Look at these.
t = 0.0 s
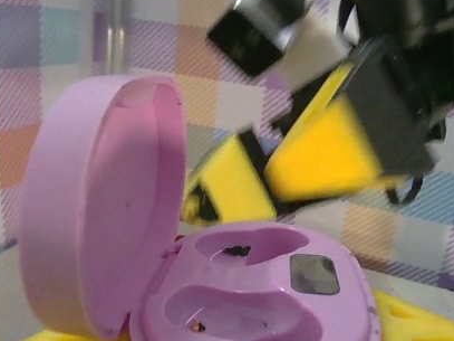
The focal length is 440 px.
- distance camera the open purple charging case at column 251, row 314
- 7.1 cm
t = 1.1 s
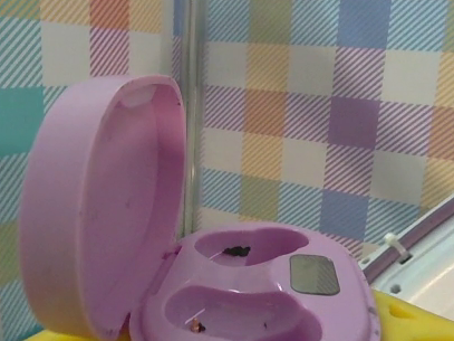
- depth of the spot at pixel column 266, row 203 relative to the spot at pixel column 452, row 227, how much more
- 66.4 cm
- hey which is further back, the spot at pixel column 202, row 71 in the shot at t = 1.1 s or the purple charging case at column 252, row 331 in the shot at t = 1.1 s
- the spot at pixel column 202, row 71 in the shot at t = 1.1 s
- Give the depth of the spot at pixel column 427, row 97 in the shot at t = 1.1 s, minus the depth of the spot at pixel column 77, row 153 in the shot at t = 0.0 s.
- 65.8 cm
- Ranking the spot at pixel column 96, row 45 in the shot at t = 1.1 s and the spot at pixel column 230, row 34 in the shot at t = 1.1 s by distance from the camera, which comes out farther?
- the spot at pixel column 230, row 34 in the shot at t = 1.1 s
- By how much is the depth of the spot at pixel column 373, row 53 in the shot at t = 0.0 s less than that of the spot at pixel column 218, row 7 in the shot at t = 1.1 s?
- 68.3 cm
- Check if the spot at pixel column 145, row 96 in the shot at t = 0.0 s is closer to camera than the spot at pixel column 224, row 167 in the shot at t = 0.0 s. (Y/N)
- Y
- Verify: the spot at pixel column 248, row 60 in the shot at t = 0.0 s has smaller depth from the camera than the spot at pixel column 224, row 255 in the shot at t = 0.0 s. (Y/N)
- N
